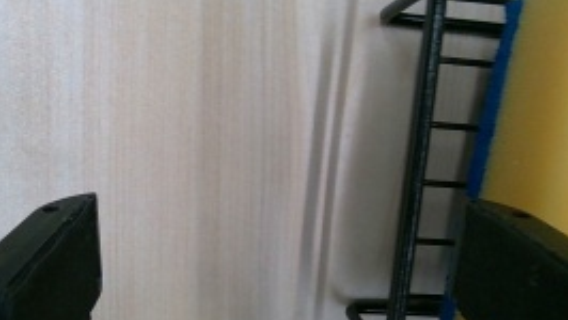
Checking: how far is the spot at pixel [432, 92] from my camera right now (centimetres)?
12.8
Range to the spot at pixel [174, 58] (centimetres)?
15.6
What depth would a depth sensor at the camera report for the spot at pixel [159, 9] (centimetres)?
15.3
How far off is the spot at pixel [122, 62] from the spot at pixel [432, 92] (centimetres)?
9.7
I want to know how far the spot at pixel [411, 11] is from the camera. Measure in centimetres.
16.9
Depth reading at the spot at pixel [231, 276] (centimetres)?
16.7
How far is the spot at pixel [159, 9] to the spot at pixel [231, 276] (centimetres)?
9.6
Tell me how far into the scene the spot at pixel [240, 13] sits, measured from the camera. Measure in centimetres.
15.8
